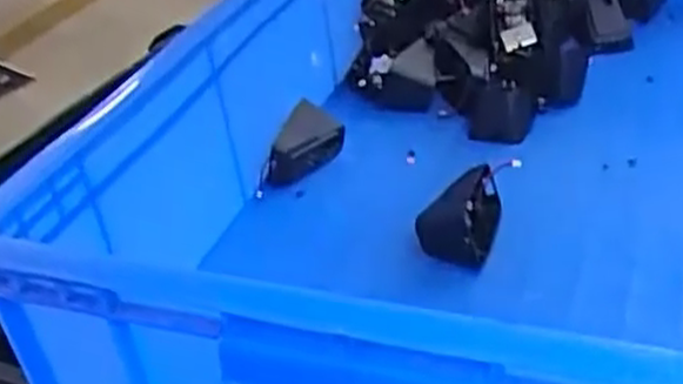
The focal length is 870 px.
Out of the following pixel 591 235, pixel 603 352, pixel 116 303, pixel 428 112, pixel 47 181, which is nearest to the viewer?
pixel 603 352

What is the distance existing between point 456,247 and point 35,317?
0.261 m

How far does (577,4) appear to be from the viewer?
2.651 ft

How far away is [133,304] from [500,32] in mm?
485

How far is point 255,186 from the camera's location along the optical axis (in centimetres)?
62.1

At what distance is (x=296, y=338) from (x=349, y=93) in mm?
420

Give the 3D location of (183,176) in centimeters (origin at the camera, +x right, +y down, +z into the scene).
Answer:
(-11.0, -1.1, 60.6)

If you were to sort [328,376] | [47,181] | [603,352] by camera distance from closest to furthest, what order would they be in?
[603,352]
[328,376]
[47,181]

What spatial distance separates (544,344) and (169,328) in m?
0.158

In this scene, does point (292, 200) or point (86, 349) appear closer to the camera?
point (86, 349)

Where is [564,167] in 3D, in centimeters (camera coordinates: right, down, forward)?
(16.4, -1.8, 64.4)

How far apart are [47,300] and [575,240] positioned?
1.284ft

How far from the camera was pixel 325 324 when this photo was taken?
0.322 m

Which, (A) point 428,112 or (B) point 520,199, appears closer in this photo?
(B) point 520,199

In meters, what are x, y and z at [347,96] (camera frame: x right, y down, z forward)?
(0.005, -0.079, 0.721)

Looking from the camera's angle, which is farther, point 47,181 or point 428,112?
point 428,112

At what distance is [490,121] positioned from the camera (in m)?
0.692

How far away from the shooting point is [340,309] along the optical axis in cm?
32.5

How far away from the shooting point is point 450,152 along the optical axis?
66.6 centimetres

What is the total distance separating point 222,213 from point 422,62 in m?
0.245

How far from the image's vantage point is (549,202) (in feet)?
2.103

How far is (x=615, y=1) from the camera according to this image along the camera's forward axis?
31.79 inches

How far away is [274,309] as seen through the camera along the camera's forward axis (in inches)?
13.06
